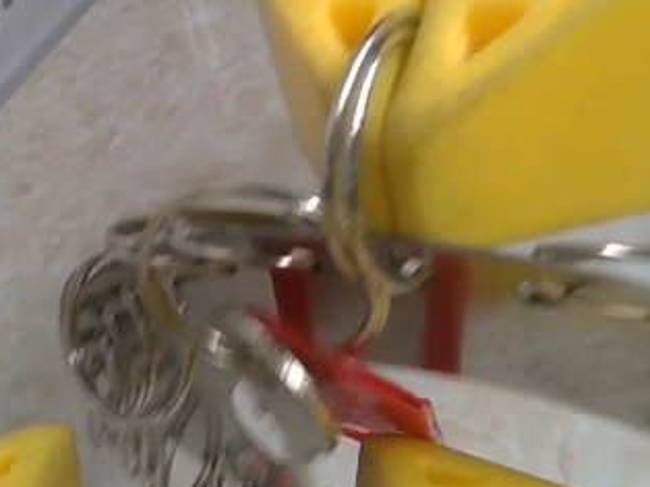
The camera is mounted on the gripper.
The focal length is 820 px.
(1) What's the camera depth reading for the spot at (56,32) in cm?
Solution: 72.4 cm.
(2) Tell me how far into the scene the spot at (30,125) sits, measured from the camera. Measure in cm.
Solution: 61.8 cm.
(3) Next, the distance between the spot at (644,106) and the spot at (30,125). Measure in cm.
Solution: 60.8 cm.
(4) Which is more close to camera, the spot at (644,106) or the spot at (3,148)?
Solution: The spot at (644,106).
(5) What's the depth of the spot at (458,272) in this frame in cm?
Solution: 8.2 cm.
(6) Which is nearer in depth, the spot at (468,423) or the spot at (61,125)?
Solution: The spot at (468,423).
